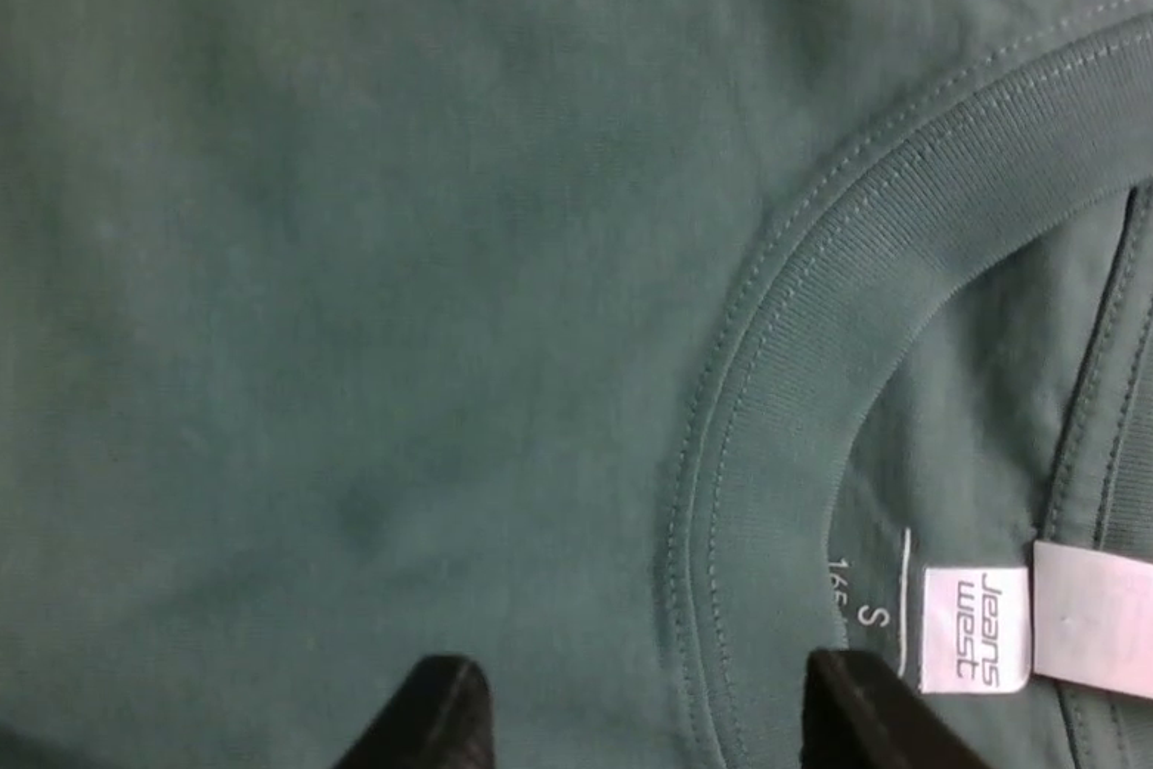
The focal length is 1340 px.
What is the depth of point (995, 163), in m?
0.21
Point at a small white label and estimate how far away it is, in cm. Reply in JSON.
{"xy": [976, 642], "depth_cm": 21.5}
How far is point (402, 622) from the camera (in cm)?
20.4
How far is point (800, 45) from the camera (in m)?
0.21
